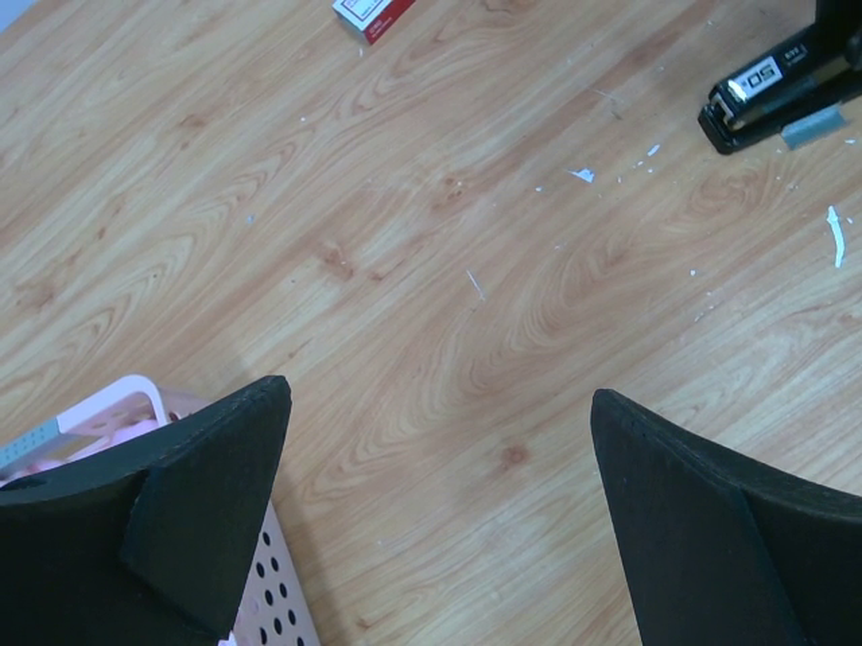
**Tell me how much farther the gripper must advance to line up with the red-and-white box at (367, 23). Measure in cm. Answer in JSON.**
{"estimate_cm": 31.7}

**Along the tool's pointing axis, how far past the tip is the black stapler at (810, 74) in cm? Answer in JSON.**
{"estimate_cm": 18.8}

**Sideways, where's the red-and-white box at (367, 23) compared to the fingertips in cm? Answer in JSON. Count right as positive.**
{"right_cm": -5.7}

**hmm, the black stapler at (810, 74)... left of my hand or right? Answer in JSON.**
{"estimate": "right"}

